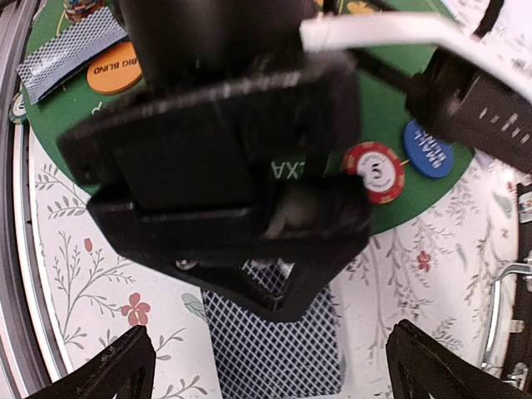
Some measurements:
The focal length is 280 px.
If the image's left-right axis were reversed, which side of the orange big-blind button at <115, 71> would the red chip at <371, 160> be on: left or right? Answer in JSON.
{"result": "left"}
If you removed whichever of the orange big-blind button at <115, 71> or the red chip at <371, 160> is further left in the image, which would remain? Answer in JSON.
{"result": "the red chip"}
